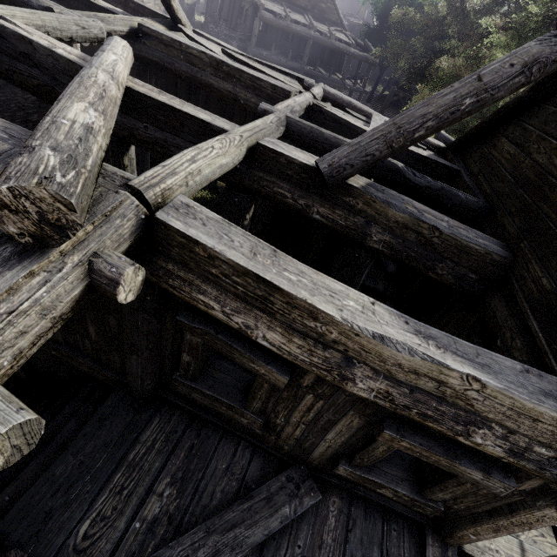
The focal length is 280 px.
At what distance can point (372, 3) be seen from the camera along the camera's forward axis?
30.7 metres

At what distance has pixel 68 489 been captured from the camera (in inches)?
127

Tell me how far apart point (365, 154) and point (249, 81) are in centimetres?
518

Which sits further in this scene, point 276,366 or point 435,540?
point 435,540

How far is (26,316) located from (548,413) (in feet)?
12.4

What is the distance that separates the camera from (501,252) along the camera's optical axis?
4.00 meters

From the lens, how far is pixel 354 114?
8258 mm

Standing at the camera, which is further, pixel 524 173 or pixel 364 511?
pixel 524 173

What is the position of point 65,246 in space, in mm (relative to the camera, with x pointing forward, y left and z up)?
(1897, 1450, 216)

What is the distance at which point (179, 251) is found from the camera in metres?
2.42

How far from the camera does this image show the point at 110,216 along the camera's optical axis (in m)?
2.14

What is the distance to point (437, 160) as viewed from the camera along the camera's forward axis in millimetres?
6906

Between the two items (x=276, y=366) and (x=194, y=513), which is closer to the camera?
(x=276, y=366)

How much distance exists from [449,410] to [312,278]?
166 centimetres

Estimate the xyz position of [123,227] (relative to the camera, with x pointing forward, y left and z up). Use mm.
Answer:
(2184, 1218, 399)

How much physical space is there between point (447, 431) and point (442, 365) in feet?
2.46

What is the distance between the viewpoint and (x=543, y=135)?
4.71m

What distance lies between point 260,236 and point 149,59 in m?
5.81

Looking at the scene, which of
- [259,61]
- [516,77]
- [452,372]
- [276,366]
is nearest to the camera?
[452,372]

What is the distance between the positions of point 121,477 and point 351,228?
15.0ft

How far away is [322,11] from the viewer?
23.5 meters

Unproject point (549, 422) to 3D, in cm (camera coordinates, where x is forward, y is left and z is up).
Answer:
(222, -216, -115)

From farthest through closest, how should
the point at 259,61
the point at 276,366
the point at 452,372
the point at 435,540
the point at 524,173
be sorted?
the point at 259,61, the point at 524,173, the point at 435,540, the point at 276,366, the point at 452,372
